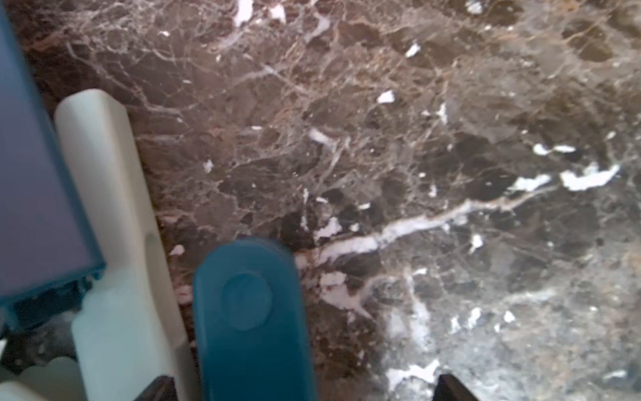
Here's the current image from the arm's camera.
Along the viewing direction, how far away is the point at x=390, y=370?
122 mm
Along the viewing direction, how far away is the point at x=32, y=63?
125 mm
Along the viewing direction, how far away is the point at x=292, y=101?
128 mm
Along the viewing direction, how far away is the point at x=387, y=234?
126 mm
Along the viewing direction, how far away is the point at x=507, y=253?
127 mm
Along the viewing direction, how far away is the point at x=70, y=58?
126 mm
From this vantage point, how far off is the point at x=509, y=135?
131 mm
